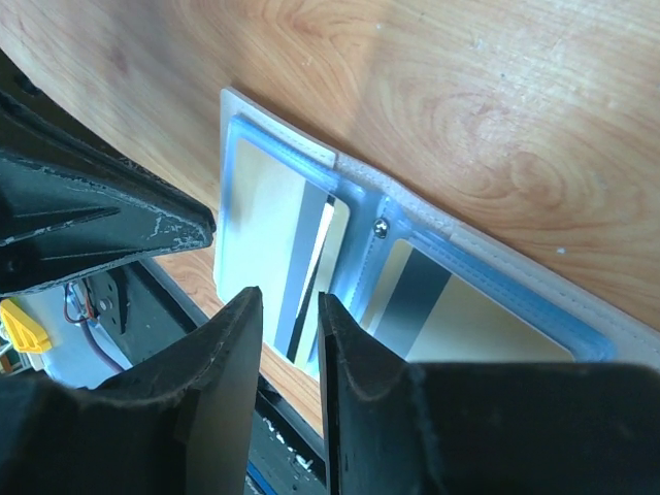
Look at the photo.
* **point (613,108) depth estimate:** 9.3 cm
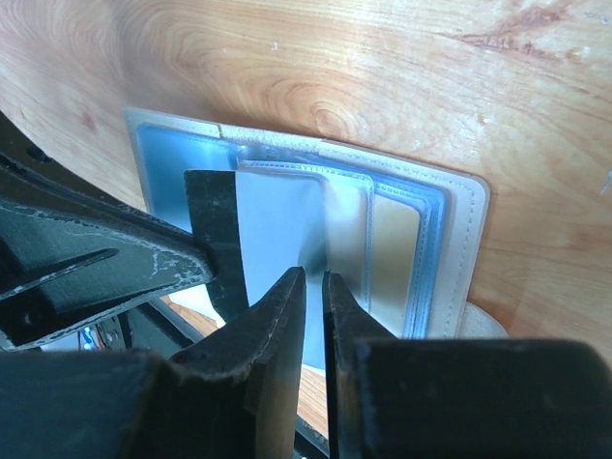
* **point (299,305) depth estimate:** 13.1 cm
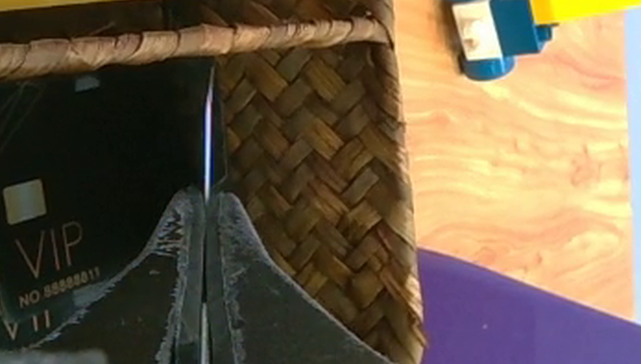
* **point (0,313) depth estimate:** 17.2 cm
